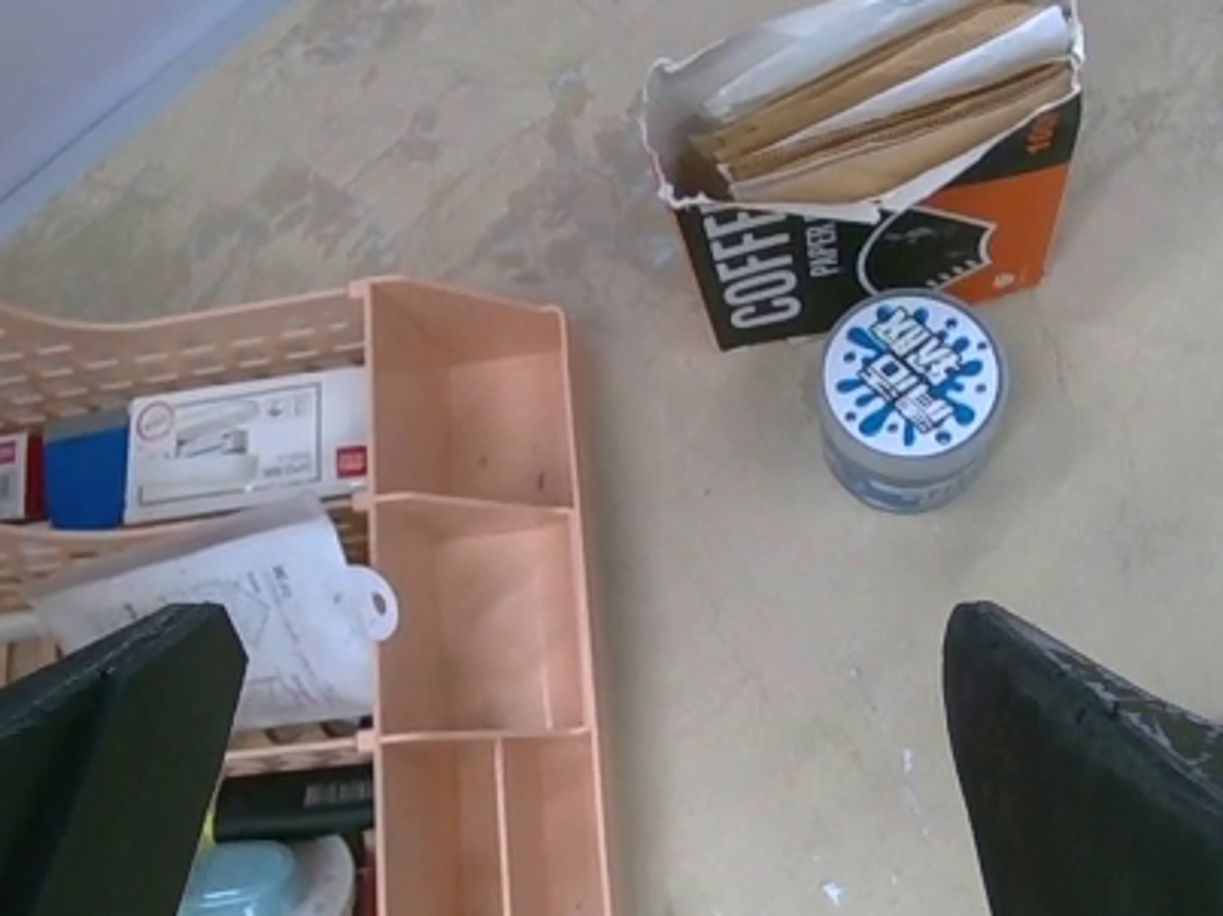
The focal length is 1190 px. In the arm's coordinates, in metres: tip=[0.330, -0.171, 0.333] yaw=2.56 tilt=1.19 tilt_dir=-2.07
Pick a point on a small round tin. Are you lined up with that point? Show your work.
Small round tin: at (914, 374)
Spot straight below the gripper: (773, 786)
Gap right in the picture ≈ 0.059 m
Gap up in the picture ≈ 0.130 m
Picture right, in the arm's axes = (cos(yaw), sin(yaw)) = (cos(2.56), sin(2.56)) = (-0.836, 0.549)
Picture up, in the arm's axes = (-sin(yaw), cos(yaw)) = (-0.549, -0.836)
Move = gap right · picture right + gap up · picture up = 0.059 · (-0.836, 0.549) + 0.130 · (-0.549, -0.836) = (-0.121, -0.076) m
Goal = tip + move = (0.330, -0.171) + (-0.121, -0.076) = (0.209, -0.247) m
Length of the move = √((-0.121)² + (-0.076)²) = 0.143 m
Lined up (within 0.02 m)? 0.143 ≥ 0.02, so no
